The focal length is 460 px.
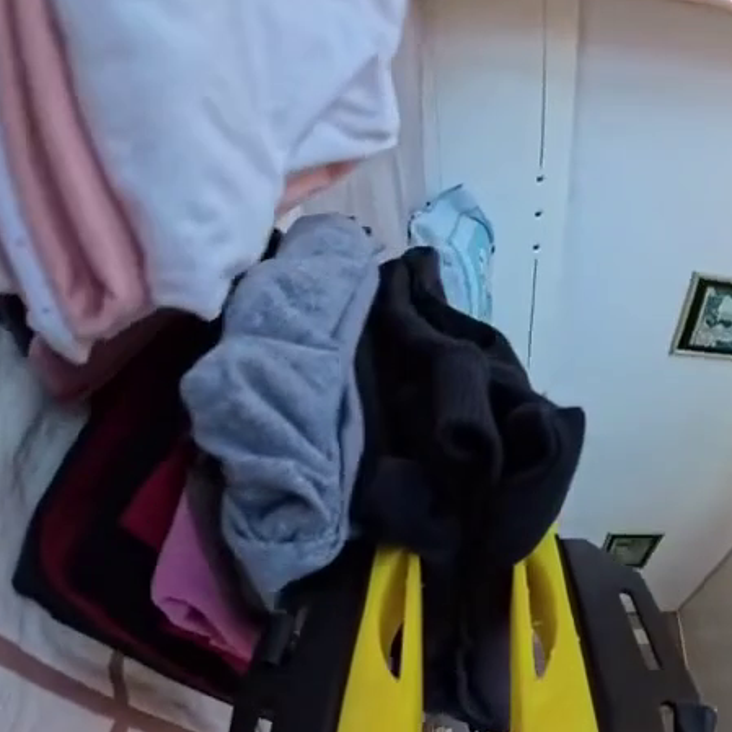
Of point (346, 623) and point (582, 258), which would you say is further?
point (582, 258)

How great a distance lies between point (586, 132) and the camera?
49.34 inches

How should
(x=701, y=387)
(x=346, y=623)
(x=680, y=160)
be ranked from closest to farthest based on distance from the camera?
(x=346, y=623), (x=680, y=160), (x=701, y=387)

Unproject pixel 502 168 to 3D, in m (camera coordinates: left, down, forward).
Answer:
(-0.386, -0.633, 1.368)

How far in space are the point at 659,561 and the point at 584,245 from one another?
240.6cm

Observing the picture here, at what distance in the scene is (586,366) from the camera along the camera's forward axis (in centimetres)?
178.0

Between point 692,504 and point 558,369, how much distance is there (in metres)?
1.355

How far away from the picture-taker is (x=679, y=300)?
1491 millimetres

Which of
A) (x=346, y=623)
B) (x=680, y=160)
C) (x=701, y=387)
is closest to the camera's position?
(x=346, y=623)

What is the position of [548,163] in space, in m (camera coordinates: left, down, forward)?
(-0.516, -0.658, 1.328)

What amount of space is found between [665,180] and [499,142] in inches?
21.21

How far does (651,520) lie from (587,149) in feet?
7.101

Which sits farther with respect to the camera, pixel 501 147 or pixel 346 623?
pixel 501 147

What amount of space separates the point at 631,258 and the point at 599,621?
169.3cm

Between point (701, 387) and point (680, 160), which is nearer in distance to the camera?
point (680, 160)

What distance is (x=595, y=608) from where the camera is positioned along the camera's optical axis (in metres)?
0.074

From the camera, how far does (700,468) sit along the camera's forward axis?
1.958m

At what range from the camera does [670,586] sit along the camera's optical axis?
268.6 cm

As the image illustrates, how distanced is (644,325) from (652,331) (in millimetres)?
46

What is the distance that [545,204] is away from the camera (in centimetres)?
141.0

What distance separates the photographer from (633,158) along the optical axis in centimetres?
125.9

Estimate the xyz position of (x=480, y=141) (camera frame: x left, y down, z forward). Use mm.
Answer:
(-304, -697, 1327)

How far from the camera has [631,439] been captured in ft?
6.460
